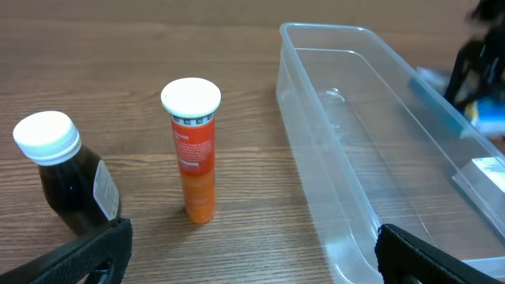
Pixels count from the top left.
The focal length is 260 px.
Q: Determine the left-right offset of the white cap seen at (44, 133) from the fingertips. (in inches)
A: 4.8 inches left
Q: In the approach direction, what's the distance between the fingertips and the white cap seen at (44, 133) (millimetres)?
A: About 65 millimetres
